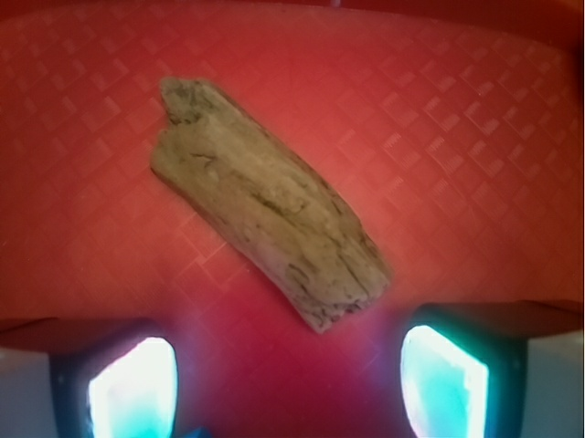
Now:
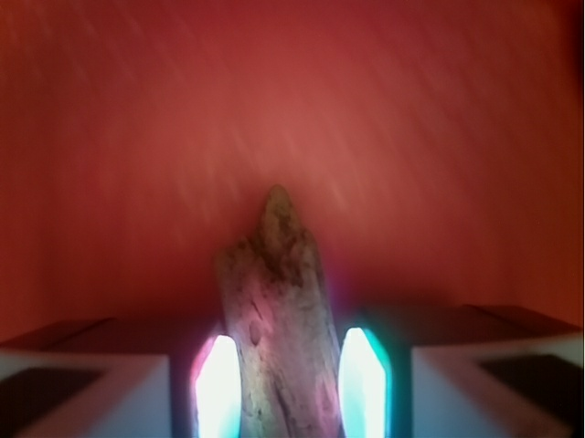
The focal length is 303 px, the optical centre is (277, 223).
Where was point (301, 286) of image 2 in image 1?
moved
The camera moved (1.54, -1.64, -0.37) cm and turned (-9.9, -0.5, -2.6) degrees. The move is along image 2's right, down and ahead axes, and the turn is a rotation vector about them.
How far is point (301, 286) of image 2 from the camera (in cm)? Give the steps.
Same point in image 1: it moved, so can't triangulate
Estimated depth ≈ 6.7 cm
